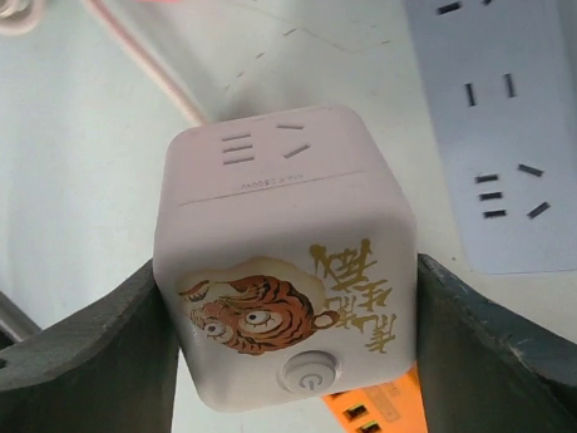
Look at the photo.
Query: Estimate the camera's range to the spot at [565, 239]. [cm] Number only.
Result: 17.2
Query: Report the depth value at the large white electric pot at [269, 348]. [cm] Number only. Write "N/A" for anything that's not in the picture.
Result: N/A
Query: Where in the image do you see the white cube adapter, and how far from the camera (in cm)? Write "N/A" for anything that's not in the picture.
Result: [286, 262], 11.4 cm
